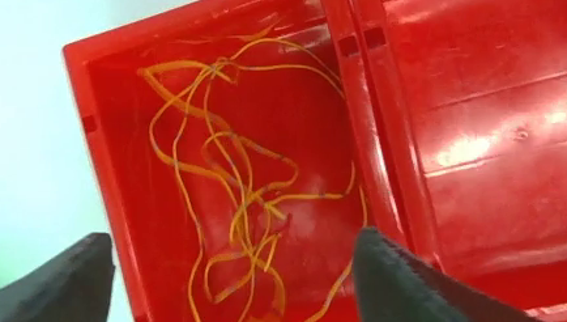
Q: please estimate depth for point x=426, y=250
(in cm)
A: 21.6
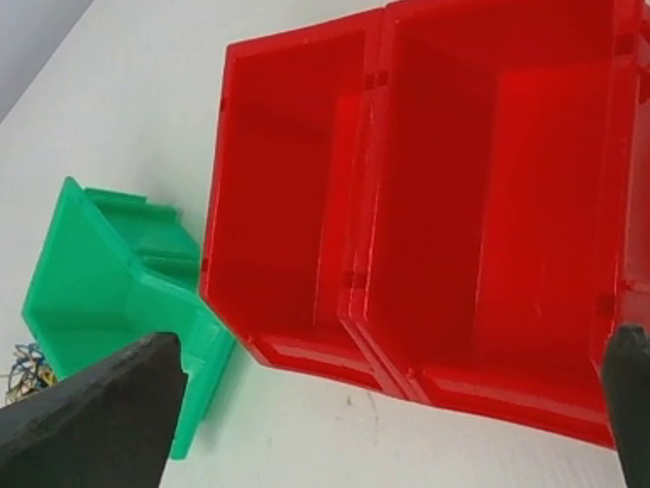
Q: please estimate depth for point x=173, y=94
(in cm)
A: 61.3
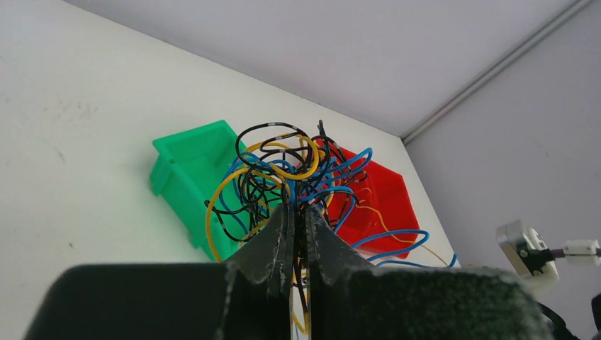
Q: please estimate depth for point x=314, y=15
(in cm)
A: 64.2
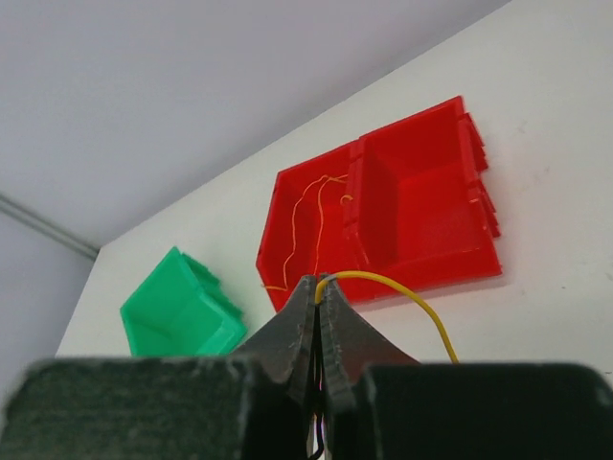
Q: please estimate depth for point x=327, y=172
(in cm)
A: 50.6
